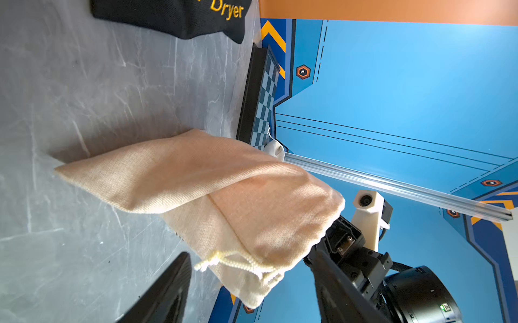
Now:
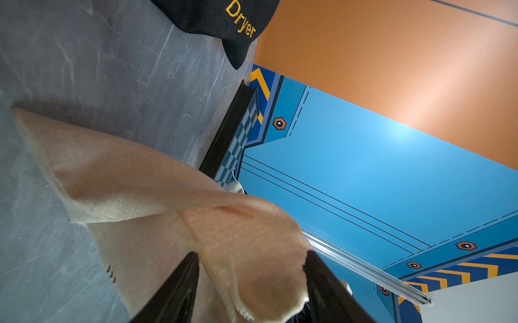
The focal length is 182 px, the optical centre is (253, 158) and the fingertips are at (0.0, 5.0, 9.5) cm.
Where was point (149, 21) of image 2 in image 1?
[159, 45]
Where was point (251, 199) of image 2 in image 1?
[267, 166]
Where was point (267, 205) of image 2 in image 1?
[282, 167]
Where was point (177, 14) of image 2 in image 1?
[176, 28]
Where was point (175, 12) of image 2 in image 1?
[174, 28]
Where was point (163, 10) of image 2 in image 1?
[165, 31]
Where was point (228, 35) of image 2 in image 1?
[220, 27]
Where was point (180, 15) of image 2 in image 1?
[178, 28]
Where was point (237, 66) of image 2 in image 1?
[240, 40]
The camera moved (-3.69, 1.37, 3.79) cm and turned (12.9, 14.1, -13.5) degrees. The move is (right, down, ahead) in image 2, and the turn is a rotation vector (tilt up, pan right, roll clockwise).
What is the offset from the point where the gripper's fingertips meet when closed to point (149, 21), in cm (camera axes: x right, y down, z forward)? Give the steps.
Same point in image 1: (159, 45)
Lens distortion: small
With the camera's turn undone = (159, 45) rotated by (-12.9, -14.1, 13.5) degrees = (138, 60)
Disparity in y = 60 − 21 = 39 px
Pixels from centre = 60 − 158 = -98 px
Depth = (focal length × move down − pixels from centre × move ahead) / disparity = (182 × 1.37 − (-98) × 3.79) / 39 = (249.34 − (-371.42)) / 39 = 620.76 / 39 = 15.9 cm
Right of the camera ≈ -9.1 cm
Down from the camera ≈ -11.3 cm
From the fingertips = (right, down, depth) − fingertips = (-9.1, -11.3, 15.9) − (0.0, 5.0, 9.5) = (-9.1, -16.3, 6.4) cm
Between the fingers? no
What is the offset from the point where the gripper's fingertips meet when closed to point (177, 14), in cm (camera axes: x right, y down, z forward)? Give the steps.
Same point in image 1: (176, 28)
Lens distortion: small
With the camera's turn undone = (176, 28) rotated by (-12.9, -14.1, 13.5) degrees = (161, 53)
Disparity in y = 53 − 14 = 39 px
Pixels from centre = 53 − 158 = -105 px
Depth = (focal length × move down − pixels from centre × move ahead) / disparity = (182 × 1.37 − (-105) × 3.79) / 39 = (249.34 − (-397.95)) / 39 = 647.29 / 39 = 16.6 cm
Right of the camera ≈ -6.9 cm
Down from the camera ≈ -12.4 cm
From the fingertips = (right, down, depth) − fingertips = (-6.9, -12.4, 16.6) − (0.0, 5.0, 9.5) = (-6.9, -17.4, 7.1) cm
Between the fingers? no
